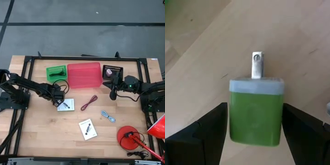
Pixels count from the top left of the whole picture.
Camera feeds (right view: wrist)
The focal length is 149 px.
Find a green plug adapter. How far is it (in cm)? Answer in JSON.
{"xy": [255, 110], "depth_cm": 8.6}
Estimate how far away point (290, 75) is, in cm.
11.1
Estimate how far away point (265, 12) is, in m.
0.110
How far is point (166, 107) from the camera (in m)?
0.139
